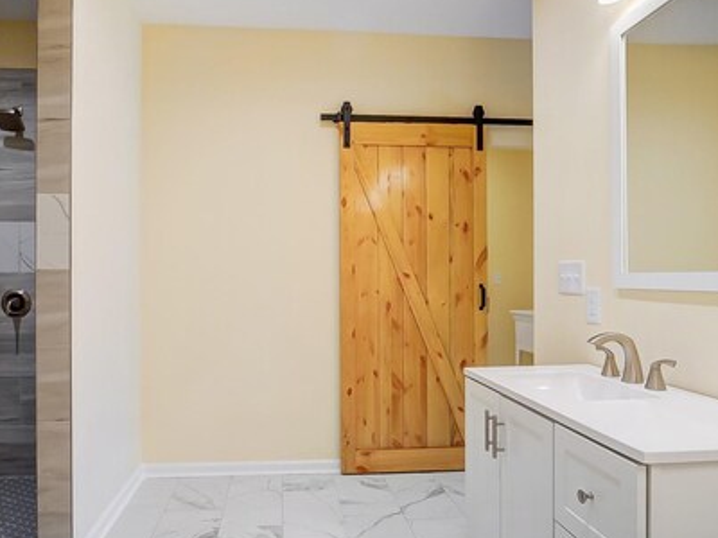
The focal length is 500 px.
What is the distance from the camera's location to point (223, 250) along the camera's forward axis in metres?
3.02

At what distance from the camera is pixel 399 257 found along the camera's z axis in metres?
3.12

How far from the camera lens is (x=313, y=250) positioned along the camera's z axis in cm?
311

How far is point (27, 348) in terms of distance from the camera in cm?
280

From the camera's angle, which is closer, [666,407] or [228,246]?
[666,407]

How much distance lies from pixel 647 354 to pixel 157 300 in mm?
2519

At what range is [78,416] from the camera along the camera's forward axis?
193cm

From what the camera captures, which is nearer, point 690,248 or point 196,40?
point 690,248

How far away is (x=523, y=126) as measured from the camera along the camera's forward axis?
330 cm

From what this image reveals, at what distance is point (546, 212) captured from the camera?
7.36 ft

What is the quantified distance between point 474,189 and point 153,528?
260 centimetres

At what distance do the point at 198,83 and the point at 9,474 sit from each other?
8.51 ft

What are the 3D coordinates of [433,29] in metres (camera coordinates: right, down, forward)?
(0.45, -1.49, 3.17)

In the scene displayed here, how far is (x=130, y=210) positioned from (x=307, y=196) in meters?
1.04

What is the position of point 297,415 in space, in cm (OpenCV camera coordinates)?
(-39, 91, 306)

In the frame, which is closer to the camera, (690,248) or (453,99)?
(690,248)

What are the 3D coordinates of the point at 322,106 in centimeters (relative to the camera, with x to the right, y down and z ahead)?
(-24, -101, 313)

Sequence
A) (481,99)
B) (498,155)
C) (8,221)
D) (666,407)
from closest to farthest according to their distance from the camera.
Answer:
(666,407) < (8,221) < (481,99) < (498,155)

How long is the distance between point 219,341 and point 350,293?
0.86m

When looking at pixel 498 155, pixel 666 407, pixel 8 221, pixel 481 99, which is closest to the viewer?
pixel 666 407

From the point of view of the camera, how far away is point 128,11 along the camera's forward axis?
2.69 metres

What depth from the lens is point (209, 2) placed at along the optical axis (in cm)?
277

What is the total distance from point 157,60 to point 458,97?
1889 mm
